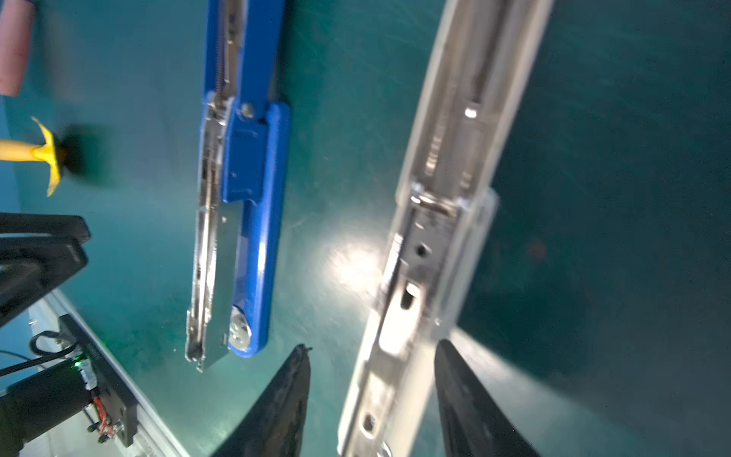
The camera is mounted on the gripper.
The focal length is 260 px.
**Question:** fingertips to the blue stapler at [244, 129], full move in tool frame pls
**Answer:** Left by 2.1 inches, up by 2.6 inches, forward by 2.3 inches

